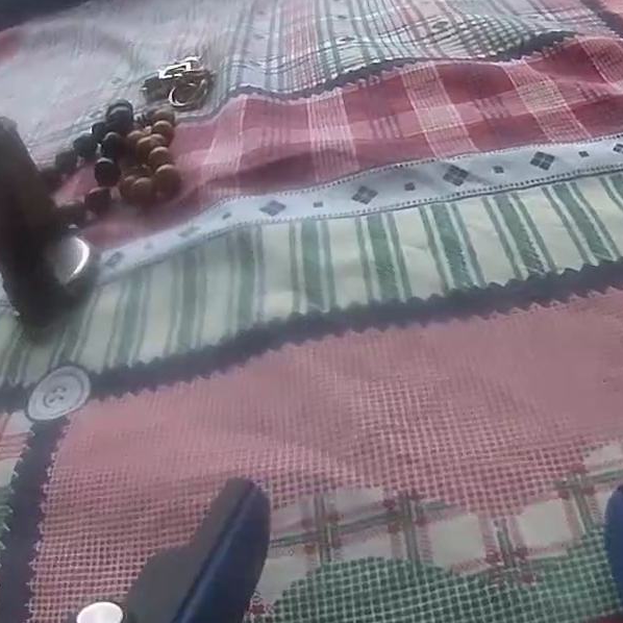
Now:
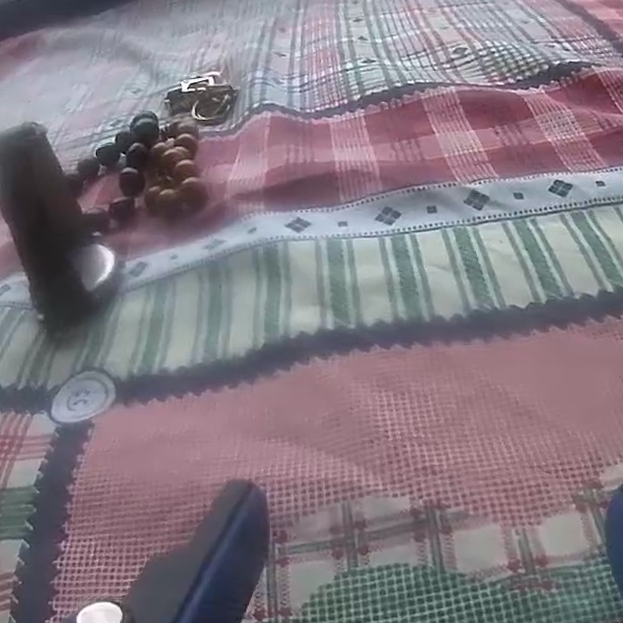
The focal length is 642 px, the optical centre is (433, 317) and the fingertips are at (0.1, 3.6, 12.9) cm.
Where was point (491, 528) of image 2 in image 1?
[468, 519]
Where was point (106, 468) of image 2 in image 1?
[80, 466]
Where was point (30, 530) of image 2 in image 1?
[6, 531]
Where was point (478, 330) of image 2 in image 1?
[457, 310]
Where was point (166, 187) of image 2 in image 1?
[141, 176]
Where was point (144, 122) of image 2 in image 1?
[118, 111]
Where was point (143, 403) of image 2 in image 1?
[117, 398]
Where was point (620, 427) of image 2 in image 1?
[605, 409]
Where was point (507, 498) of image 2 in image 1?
[486, 487]
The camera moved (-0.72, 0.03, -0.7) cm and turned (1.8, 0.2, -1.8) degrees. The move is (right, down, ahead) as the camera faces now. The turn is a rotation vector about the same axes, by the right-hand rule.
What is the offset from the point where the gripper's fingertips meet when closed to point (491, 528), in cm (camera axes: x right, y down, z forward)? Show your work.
Match in image 1: (468, 519)
Lens distortion: small
With the camera's turn undone = (468, 519) rotated by (-1.8, -0.2, 1.8) degrees = (459, 542)
Parallax in x = 459 - 491 = -32 px
Pixels from centre = 459 - 433 = 26 px
Depth = (focal length * move right - pixels from centre * move ahead) / parallax = (642 * (-0.72) - 26 * (-0.7)) / (-32) = (-462.24 - (-18.2)) / (-32) = -444.04 / (-32) = 13.9 cm
Right of the camera: about 1.3 cm
Down from the camera: about 4.8 cm
From the fingertips = (right, down, depth) - fingertips = (1.3, 4.8, 13.9) - (0.1, 3.6, 12.9) = (1.2, 1.2, 1.0) cm
Between the fingers? maybe
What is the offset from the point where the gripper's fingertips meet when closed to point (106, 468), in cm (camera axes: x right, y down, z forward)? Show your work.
Match in image 1: (80, 466)
Lens distortion: too large to triangulate
Estimated depth: about 15.8 cm
Right of the camera: about -9.1 cm
Down from the camera: about 4.2 cm
From the fingertips = (right, down, depth) - fingertips = (-9.1, 4.2, 15.8) - (0.1, 3.6, 12.9) = (-9.2, 0.6, 2.9) cm
Between the fingers? no
